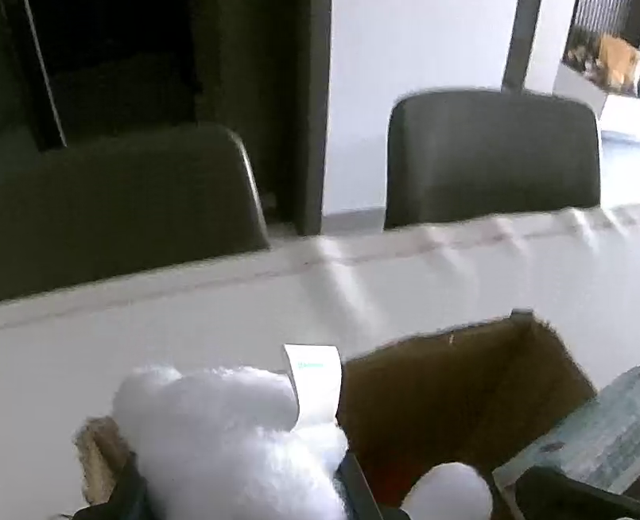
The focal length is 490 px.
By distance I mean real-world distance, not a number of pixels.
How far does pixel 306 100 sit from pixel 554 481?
4.294 ft

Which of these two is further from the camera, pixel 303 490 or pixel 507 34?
pixel 507 34

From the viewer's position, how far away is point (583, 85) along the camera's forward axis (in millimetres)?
2223

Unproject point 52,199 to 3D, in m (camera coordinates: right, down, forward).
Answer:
(-0.243, -0.064, 0.404)

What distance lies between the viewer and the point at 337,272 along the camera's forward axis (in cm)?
46.9

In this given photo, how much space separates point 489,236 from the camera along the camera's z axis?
533mm

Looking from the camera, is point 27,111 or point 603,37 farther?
point 603,37

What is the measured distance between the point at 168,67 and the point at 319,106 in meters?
0.446

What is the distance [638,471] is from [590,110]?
66.5 cm

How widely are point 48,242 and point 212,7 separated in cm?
107.6

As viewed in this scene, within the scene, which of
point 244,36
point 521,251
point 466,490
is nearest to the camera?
point 466,490

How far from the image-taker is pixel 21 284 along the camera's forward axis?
42.0 centimetres

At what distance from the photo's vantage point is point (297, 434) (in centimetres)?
10.1

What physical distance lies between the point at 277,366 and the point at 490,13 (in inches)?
52.48

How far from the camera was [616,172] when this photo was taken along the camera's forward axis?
85.55 inches

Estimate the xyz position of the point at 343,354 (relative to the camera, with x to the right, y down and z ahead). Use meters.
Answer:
(0.020, 0.078, 0.403)

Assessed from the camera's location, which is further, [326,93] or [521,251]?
[326,93]

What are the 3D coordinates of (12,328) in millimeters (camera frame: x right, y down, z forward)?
(-289, 57, 393)

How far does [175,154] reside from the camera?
1.408ft

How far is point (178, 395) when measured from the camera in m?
0.105

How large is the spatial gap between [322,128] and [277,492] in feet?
4.404

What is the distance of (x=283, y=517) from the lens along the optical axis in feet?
0.280

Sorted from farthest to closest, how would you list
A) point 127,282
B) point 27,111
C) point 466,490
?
point 27,111, point 127,282, point 466,490
